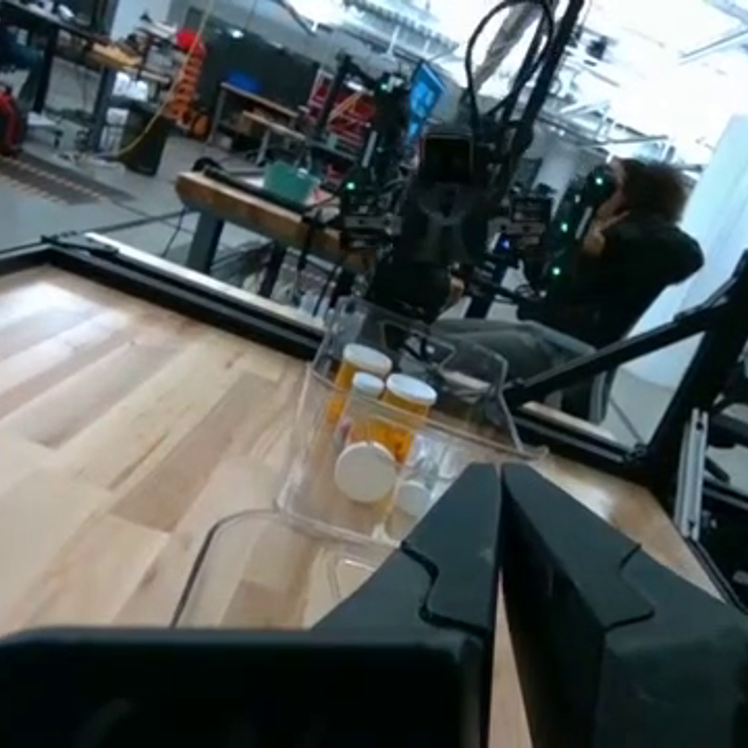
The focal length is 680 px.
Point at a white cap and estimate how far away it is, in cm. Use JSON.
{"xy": [366, 464], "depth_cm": 50.4}
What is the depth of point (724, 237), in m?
5.059
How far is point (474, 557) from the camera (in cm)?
7.3
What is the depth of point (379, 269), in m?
0.737
